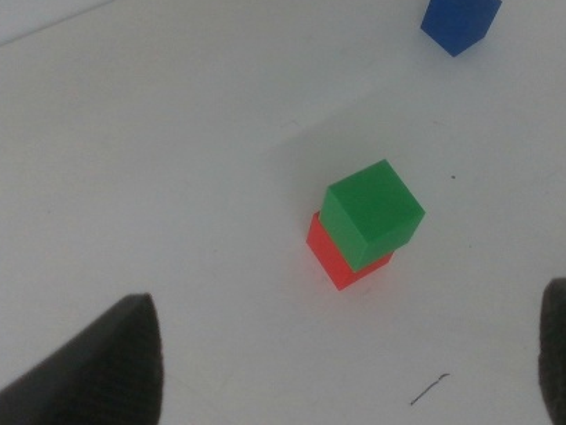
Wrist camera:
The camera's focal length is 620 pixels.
How should I move, left or right, to get my gripper in line with the green cube? right
tcp to the green cube along the approach axis, how far
Give it in cm. 29.0 cm
